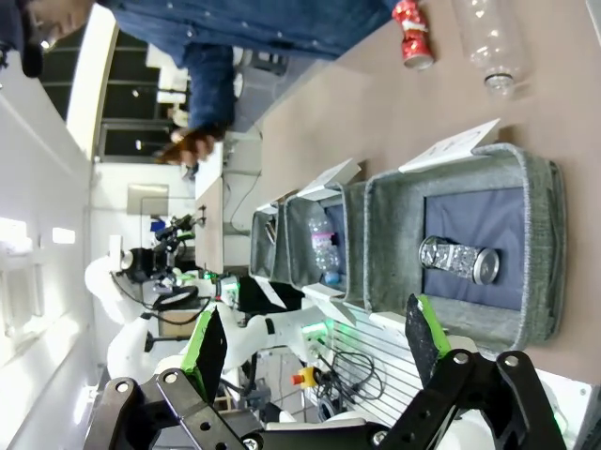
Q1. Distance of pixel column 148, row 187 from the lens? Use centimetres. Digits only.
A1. 565

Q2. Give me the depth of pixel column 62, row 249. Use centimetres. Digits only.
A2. 362

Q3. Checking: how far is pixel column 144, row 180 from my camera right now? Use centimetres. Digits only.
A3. 560

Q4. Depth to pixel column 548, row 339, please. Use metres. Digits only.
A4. 0.33

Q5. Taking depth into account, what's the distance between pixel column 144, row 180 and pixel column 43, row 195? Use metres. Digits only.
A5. 2.70

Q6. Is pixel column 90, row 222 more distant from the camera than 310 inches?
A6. Nope

